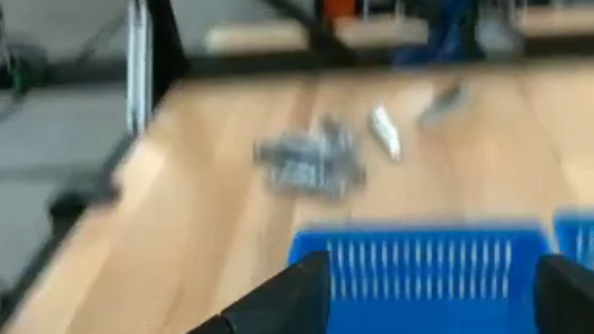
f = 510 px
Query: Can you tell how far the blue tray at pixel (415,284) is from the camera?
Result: around 32.2 centimetres
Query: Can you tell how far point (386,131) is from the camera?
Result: around 50.9 centimetres
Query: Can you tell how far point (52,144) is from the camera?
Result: around 239.6 centimetres
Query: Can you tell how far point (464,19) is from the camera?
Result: around 22.7 centimetres
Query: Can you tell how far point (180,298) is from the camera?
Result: around 36.6 centimetres
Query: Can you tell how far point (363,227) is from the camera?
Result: around 31.8 centimetres
